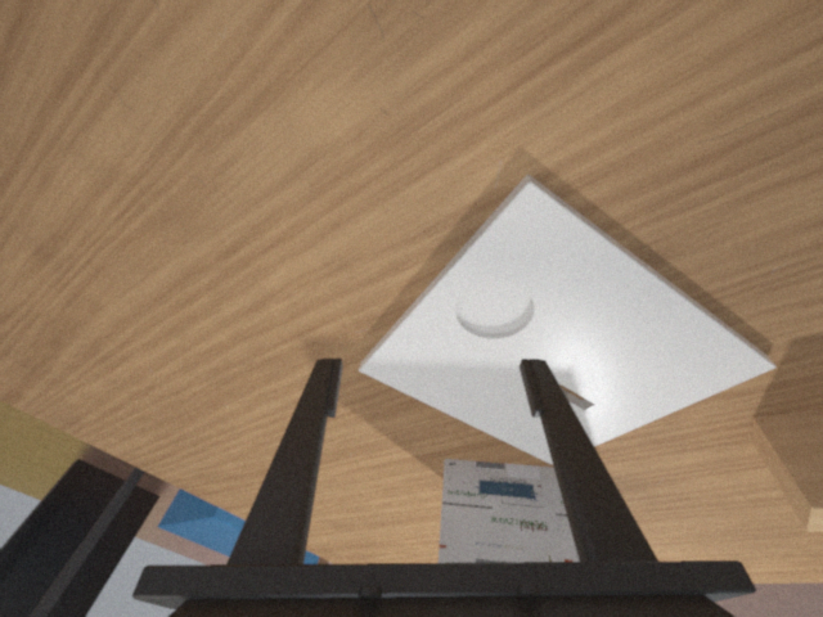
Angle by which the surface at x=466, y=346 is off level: 0°
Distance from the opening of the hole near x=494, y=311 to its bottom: 0.5 cm
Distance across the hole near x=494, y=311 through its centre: 4.2 cm
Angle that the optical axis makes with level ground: 48°
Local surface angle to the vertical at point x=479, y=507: 0°
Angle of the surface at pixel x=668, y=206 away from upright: 90°
